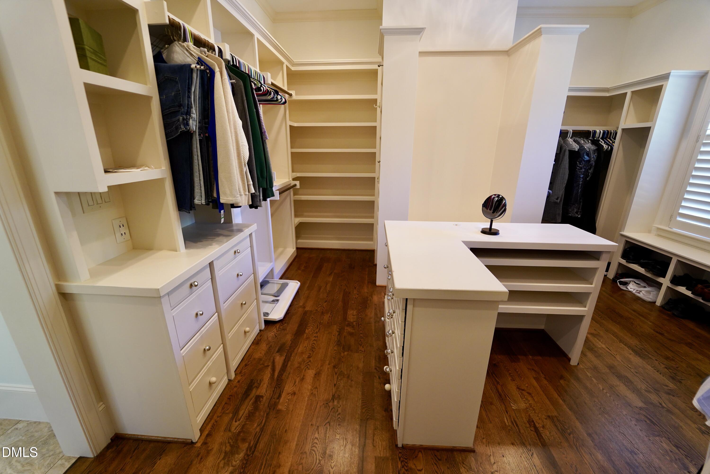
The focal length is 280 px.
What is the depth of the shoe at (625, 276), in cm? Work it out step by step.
Opposite edges: (612, 280), (638, 276)
True size across the line of sight ~ 30.7 cm
Size in the image = sqrt((638 - 612)**2 + (280 - 276)**2) = 26 px
Depth = focal length * true size / size in the image = 280 * 30.7 / 26 = 330.6 cm
